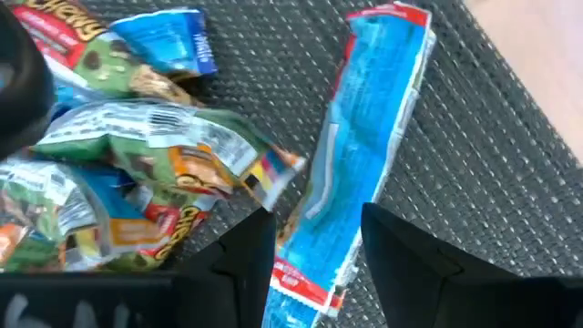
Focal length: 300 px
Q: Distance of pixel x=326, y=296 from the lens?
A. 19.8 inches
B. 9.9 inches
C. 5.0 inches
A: C
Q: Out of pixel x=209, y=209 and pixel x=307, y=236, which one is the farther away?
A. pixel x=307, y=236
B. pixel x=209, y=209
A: B
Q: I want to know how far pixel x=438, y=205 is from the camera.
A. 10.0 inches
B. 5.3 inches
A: B
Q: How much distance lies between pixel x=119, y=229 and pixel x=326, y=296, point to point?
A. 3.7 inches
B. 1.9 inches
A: A
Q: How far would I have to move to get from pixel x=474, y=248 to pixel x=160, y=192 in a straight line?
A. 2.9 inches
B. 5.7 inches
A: B
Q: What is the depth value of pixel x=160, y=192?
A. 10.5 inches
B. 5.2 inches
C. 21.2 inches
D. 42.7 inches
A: B
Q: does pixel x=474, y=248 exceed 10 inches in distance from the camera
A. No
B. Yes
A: A
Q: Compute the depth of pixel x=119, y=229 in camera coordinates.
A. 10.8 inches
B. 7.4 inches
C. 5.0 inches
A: C
